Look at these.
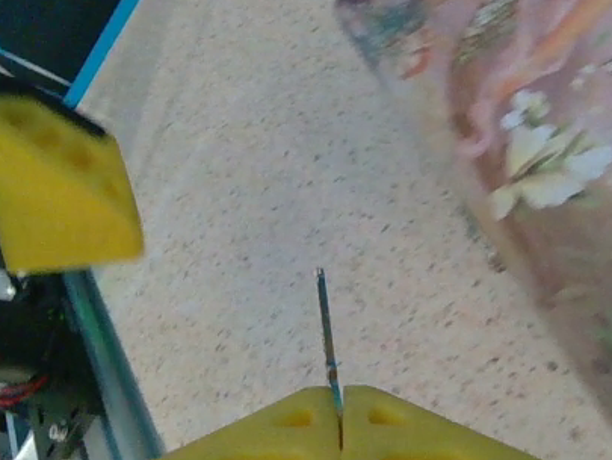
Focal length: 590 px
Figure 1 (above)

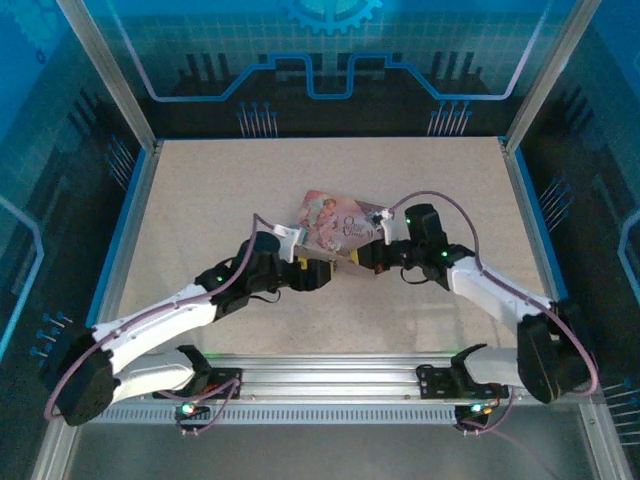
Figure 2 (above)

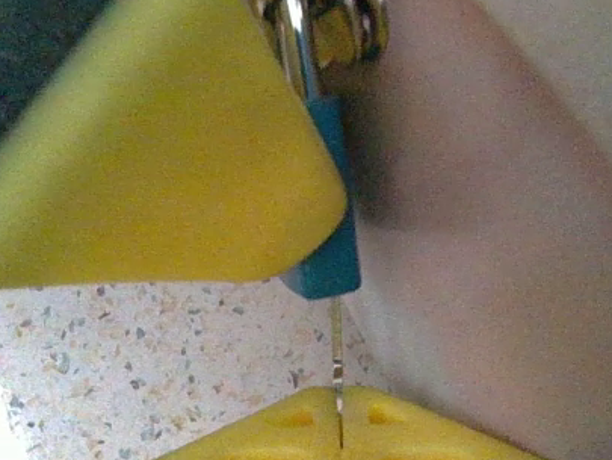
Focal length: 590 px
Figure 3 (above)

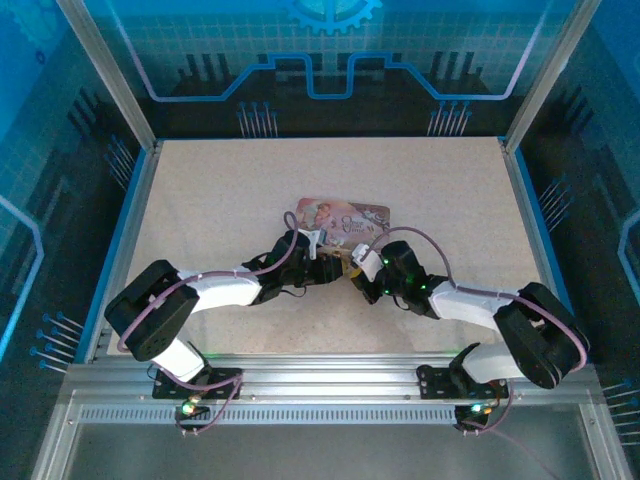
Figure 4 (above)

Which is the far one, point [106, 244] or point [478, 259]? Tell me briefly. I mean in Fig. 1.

I think point [478, 259].

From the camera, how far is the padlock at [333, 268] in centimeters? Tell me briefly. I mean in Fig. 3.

The camera is 7.6 centimetres from the padlock at [333, 268].

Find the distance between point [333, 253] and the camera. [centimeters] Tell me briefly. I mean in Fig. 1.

Around 31.3 centimetres.

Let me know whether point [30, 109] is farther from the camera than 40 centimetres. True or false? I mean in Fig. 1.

false

